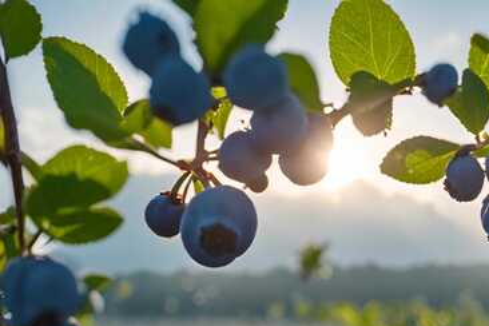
For the cluster of blueberry at (238, 151), the width is 1.5 in.
